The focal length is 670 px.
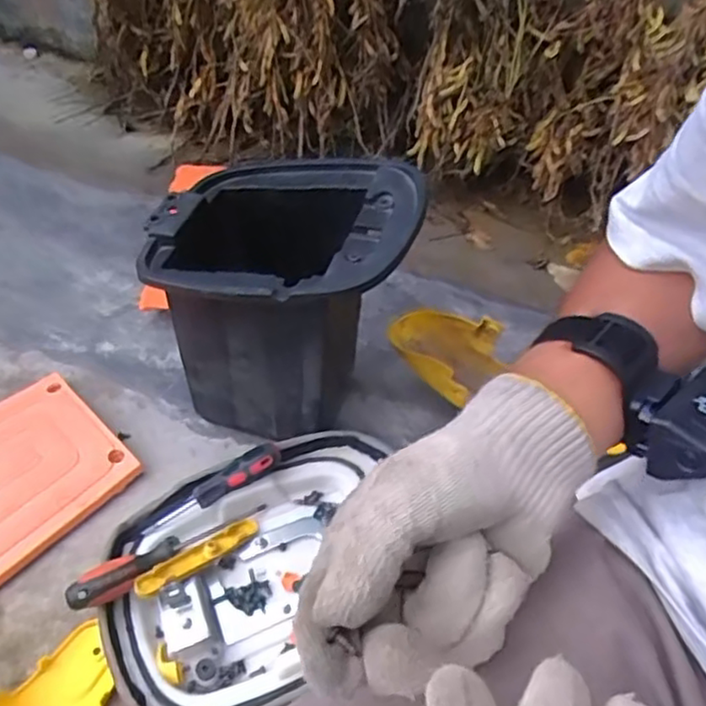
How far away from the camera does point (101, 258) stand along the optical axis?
1106 millimetres

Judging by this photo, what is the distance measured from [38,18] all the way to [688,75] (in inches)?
55.72

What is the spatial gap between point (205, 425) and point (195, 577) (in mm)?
247

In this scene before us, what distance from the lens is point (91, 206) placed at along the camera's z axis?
1.201m

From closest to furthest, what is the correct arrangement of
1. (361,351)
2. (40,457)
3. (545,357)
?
(545,357) < (40,457) < (361,351)

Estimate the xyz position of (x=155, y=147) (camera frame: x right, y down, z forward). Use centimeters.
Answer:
(-40.4, -41.9, 137.3)

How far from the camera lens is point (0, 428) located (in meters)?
0.845

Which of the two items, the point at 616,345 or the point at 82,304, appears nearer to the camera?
the point at 616,345

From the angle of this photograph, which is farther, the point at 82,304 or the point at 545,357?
the point at 82,304

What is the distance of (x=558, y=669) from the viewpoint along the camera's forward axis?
22.5 cm

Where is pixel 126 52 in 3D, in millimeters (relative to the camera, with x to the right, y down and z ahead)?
(-478, -634, 1419)

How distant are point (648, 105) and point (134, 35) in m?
1.008

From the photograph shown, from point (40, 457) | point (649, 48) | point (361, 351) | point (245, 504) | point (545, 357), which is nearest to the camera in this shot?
point (545, 357)

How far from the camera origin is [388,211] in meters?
0.695

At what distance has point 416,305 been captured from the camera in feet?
3.546

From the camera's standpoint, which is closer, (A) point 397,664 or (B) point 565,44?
(A) point 397,664

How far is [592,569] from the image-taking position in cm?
33.4

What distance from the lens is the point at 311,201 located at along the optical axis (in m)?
0.740

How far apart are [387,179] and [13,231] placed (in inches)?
29.41

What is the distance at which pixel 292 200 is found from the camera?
0.740 meters

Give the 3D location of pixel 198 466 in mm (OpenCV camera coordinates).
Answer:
(-199, 146, 864)

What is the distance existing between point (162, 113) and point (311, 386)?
3.082 ft

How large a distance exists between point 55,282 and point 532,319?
766mm
